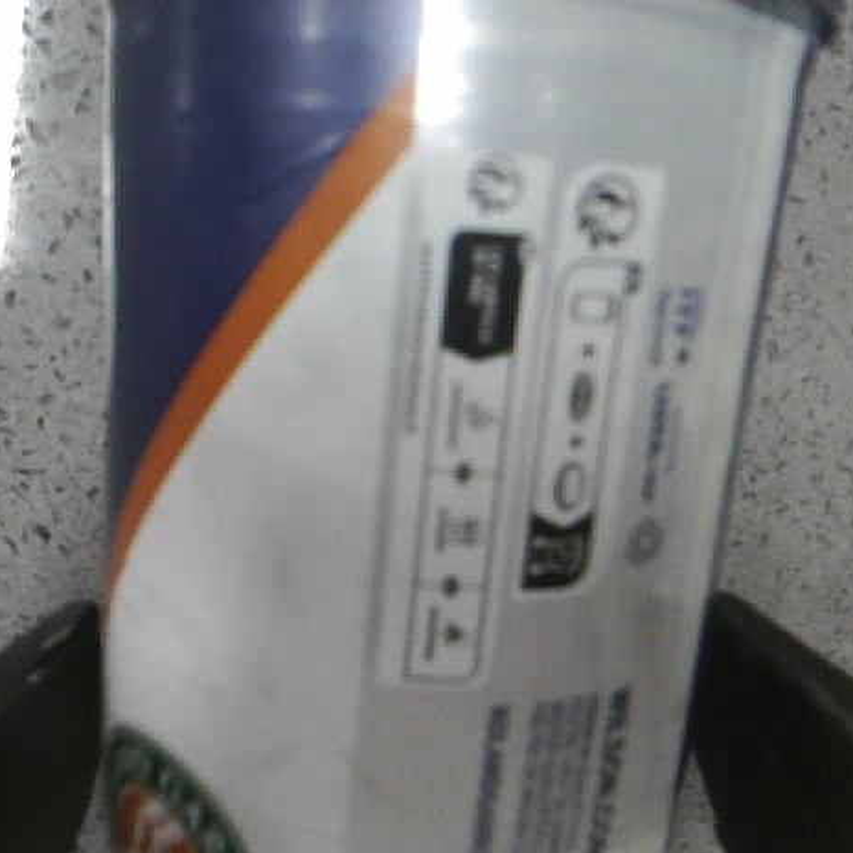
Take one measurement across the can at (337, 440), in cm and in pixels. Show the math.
Actual span ≈ 5.9 cm
Endpoints: (113, 439), (733, 442)
Span in pixels = √((733 - 113)² + (442 - 439)²) = 620 px
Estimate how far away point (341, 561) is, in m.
0.07
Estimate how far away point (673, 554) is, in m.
0.08
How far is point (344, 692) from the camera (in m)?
0.08
